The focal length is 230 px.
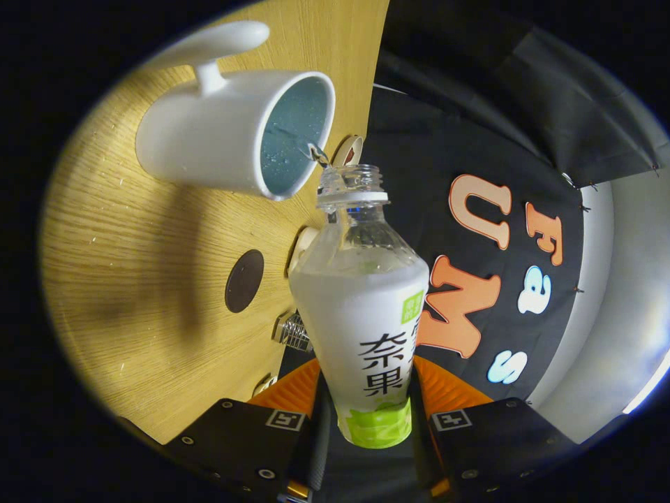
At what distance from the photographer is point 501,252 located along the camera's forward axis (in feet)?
2.078

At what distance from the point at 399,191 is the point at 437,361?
63.8 cm

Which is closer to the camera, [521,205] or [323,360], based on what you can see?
[323,360]

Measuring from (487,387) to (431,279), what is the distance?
1.908ft

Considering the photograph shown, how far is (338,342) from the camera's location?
8.2 cm

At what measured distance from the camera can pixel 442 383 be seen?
8.6 centimetres

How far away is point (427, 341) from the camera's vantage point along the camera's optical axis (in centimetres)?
60.3

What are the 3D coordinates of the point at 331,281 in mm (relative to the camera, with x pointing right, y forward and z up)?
(-1, 76, -11)

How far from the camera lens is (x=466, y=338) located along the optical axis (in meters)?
0.599

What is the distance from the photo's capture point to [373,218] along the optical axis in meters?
0.088

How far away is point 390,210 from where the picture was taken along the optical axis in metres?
0.669

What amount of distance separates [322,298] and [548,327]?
3.615 feet

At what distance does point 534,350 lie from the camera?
23.19 inches

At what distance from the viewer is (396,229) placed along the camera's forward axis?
65.9cm

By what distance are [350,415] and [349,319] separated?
85 mm

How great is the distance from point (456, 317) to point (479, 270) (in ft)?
0.622

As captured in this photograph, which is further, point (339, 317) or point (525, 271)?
point (525, 271)

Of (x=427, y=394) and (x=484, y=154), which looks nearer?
(x=427, y=394)

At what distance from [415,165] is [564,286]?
90.8 cm

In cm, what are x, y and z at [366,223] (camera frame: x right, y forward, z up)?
(1.2, 8.8, 1.3)

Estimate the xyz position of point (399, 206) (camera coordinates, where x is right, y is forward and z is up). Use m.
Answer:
(0.194, 0.669, 0.160)
